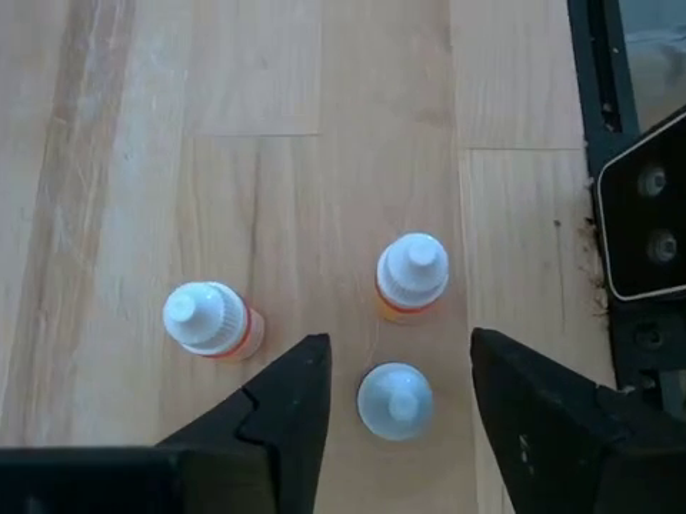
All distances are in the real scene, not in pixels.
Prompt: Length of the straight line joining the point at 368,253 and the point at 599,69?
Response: 113 mm

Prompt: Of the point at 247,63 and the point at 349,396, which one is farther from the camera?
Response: the point at 247,63

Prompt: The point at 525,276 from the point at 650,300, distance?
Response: 37 mm

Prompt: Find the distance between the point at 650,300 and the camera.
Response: 122 mm

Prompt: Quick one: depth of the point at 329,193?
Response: 157 mm

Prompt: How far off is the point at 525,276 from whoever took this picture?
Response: 150 mm

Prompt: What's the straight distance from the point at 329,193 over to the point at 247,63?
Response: 59 mm

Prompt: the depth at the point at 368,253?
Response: 152 mm

